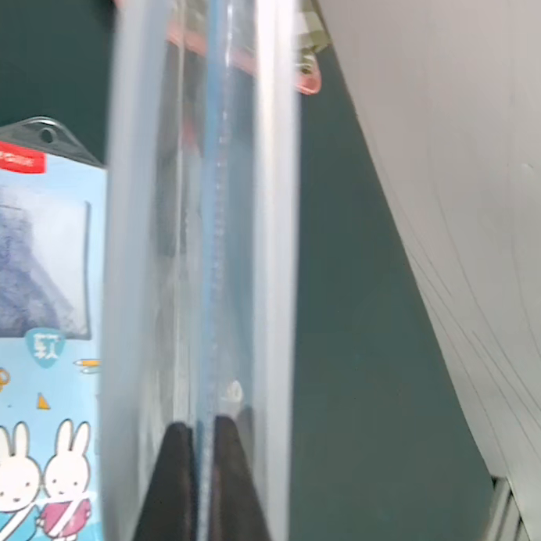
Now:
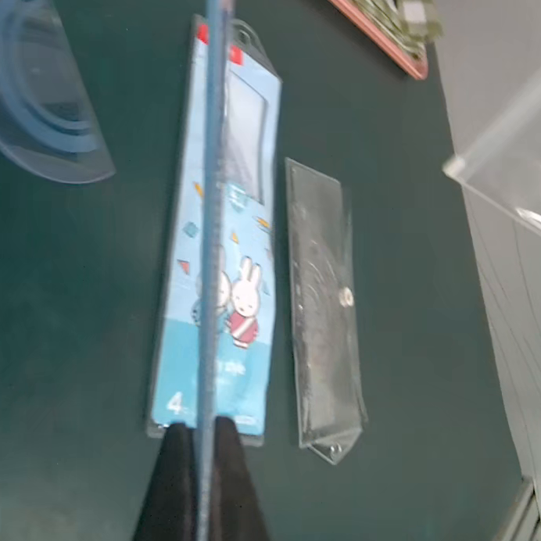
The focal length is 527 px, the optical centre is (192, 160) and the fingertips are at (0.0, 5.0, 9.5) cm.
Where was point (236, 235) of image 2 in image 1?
[46, 399]
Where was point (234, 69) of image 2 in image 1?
[33, 182]
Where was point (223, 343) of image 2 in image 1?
out of view
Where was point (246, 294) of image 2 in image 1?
[68, 470]
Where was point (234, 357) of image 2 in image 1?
out of view
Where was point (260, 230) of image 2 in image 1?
[86, 374]
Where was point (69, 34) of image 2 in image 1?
out of view
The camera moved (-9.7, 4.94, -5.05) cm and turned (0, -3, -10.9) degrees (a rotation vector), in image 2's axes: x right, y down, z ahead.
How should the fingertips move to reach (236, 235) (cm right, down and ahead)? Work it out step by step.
Same point in image 1: (46, 399)
Lens distortion: small
With the camera's turn undone = (46, 399) rotated by (0, 3, 10.9) degrees = (33, 367)
Shift in x = 33 − 236 = -203 px
Pixels from centre = 33 − 192 = -159 px
Depth = (focal length × move right − pixels from centre × move ahead) ÷ shift = (527 × (-9.7) − (-159) × (-5.05)) ÷ (-203) = (-5111.9 − 802.95) ÷ (-203) = -5914.85 ÷ (-203) = 29.1 cm
Right of the camera ≈ 2.4 cm
Down from the camera ≈ 3.9 cm
Offset = (right, down, depth) − fingertips = (2.4, 3.9, 29.1) − (0.0, 5.0, 9.5) = (2.4, -1.1, 19.6) cm
Is that point where the fingertips would close? no
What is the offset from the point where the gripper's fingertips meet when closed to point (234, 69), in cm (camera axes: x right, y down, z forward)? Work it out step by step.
Same point in image 1: (33, 182)
Lens distortion: small
With the camera's turn undone = (33, 182) rotated by (0, 3, 10.9) degrees = (61, 154)
Shift in x = 61 − 234 = -173 px
Pixels from centre = 61 − 192 = -131 px
Depth = (focal length × move right − pixels from centre × move ahead) ÷ shift = (527 × (-9.7) − (-131) × (-5.05)) ÷ (-173) = (-5111.9 − 661.55) ÷ (-173) = -5773.45 ÷ (-173) = 33.4 cm
Right of the camera ≈ 2.6 cm
Down from the camera ≈ -5.4 cm
Offset = (right, down, depth) − fingertips = (2.6, -5.4, 33.4) − (0.0, 5.0, 9.5) = (2.6, -10.4, 23.9) cm
Is that point where the fingertips would close? no
